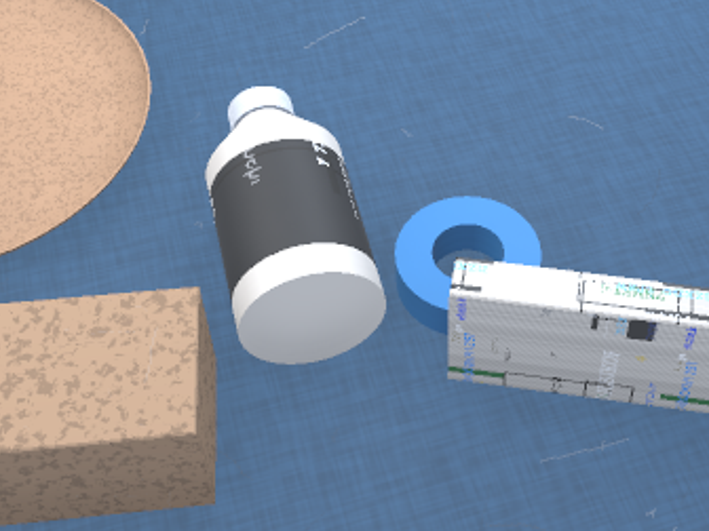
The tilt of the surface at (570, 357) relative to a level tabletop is 90 degrees.
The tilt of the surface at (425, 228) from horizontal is 1 degree.
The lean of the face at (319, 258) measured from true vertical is 78 degrees.
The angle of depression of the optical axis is 53 degrees.
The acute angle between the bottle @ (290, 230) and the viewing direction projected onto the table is 9 degrees.
